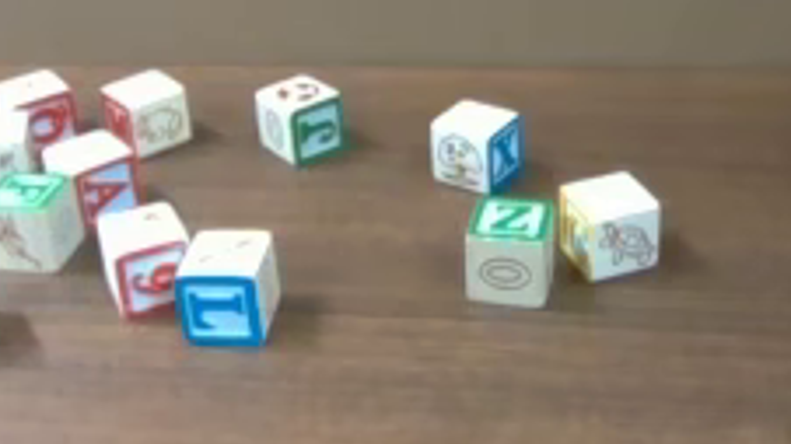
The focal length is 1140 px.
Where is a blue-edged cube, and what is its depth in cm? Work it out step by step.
Pixel: (225, 274)
Endpoints: (227, 232), (227, 344)
Apparent size = 344 - 232 = 112 px
Physical size ~ 4.1 cm
Depth = focal length * physical size / apparent size = 1140 * 4.1 / 112 = 41.7 cm
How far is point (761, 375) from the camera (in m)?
0.397
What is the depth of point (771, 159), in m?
0.540
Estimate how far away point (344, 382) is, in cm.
39.7
